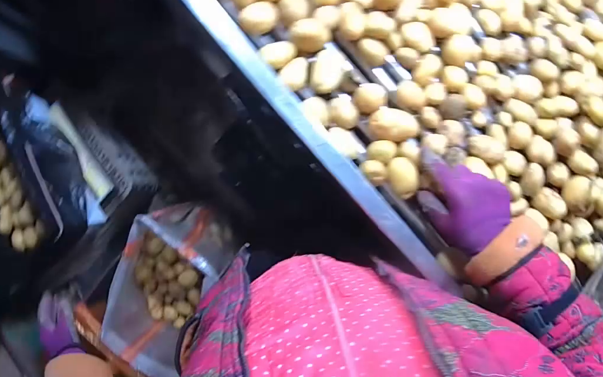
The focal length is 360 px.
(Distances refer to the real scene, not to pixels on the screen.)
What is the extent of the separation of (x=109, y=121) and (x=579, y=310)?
128.4cm

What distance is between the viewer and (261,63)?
0.410 metres

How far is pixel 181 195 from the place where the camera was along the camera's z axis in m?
1.228

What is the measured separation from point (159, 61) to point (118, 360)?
3.187ft

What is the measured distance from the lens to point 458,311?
0.264 m

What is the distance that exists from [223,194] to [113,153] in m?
0.406

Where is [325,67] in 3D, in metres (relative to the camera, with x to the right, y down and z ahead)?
(0.027, -0.151, 0.436)

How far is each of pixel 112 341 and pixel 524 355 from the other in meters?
0.709

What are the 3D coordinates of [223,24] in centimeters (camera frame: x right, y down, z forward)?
(-10.3, -19.6, 40.4)

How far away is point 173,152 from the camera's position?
1220mm

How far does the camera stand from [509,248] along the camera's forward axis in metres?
0.334

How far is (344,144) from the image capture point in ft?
1.498

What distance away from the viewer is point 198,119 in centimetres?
121.2

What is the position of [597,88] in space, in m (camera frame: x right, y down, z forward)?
(0.475, -0.169, 0.428)

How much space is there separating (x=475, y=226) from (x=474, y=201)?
0.028 m

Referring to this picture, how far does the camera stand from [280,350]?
0.265m

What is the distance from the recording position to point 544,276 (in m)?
0.318
